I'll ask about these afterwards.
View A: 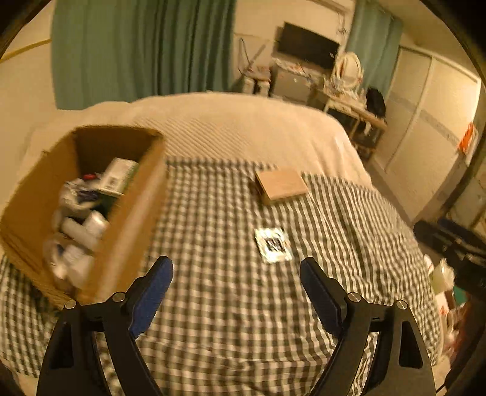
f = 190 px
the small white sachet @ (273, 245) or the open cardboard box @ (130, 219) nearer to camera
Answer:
open cardboard box
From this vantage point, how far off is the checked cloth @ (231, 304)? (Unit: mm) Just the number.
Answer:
243
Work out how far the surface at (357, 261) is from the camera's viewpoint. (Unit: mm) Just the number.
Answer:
322
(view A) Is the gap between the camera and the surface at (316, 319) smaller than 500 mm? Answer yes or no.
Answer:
Yes.
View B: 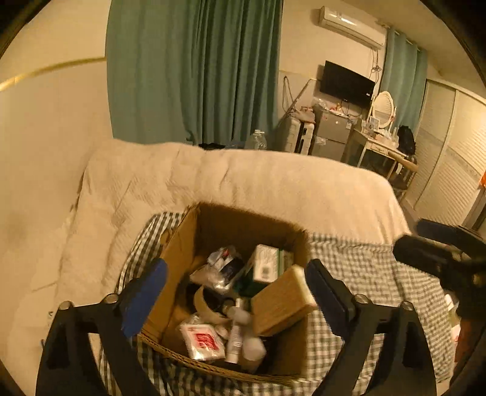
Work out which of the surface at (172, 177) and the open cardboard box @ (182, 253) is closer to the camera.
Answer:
open cardboard box @ (182, 253)
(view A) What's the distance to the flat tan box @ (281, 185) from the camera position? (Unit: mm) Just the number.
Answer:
378
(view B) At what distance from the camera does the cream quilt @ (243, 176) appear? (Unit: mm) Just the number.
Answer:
585
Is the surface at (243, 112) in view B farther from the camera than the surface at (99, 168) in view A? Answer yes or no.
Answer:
Yes.
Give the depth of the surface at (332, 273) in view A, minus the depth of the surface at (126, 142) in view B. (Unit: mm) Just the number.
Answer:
-435
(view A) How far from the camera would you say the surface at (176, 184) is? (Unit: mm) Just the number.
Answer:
386
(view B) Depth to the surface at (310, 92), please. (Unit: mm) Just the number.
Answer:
1772
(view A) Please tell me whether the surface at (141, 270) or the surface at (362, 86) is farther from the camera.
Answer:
surface at (362, 86)
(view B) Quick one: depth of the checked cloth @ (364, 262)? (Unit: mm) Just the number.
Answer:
423
